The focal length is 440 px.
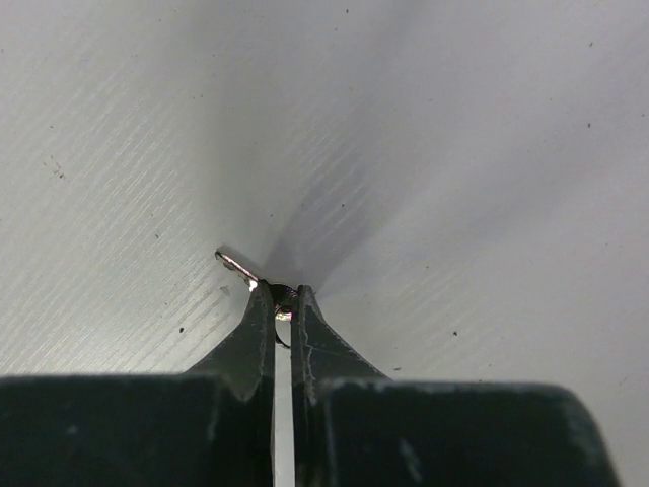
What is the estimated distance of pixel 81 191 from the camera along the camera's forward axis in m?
0.13

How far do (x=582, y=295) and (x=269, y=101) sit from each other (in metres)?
0.12

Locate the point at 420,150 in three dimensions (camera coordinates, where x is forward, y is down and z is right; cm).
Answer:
(13.7, -2.8, 2.9)

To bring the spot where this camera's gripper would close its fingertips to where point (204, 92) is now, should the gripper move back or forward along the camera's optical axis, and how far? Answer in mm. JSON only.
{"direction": "back", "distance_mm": 23}

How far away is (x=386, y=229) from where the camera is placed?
145 millimetres

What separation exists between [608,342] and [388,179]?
4.09 inches

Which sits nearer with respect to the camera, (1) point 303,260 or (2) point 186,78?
(2) point 186,78

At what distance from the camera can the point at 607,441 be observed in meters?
0.18

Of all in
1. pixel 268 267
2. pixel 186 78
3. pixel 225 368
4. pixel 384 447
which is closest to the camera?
pixel 384 447

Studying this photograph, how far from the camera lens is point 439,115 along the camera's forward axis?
0.13 metres

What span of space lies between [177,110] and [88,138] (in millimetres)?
29

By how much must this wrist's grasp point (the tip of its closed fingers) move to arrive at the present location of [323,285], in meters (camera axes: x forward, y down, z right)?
(0.001, -0.003, 0.013)

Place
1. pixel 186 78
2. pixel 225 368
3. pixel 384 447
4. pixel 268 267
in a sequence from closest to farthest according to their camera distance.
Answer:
pixel 384 447, pixel 225 368, pixel 186 78, pixel 268 267

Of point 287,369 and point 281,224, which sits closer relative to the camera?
point 287,369

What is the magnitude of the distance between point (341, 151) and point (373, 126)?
0.01m

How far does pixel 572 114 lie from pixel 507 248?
0.04 meters

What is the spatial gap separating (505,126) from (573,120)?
0.02 m

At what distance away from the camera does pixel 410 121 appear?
0.439ft

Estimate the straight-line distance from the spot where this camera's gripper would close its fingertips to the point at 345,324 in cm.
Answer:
2.4

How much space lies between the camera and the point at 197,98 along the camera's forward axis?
0.13 metres

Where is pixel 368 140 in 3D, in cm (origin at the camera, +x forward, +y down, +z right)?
(13.5, -3.1, 1.3)

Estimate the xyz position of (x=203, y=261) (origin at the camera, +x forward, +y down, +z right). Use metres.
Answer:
(0.144, 0.006, -0.041)

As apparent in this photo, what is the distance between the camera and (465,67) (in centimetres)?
13.0

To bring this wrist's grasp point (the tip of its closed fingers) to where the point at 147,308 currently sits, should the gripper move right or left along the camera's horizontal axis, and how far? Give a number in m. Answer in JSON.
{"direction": "left", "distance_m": 0.048}

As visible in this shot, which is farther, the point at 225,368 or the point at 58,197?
the point at 58,197

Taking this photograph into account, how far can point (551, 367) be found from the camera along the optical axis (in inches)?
6.63

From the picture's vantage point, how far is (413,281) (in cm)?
15.2
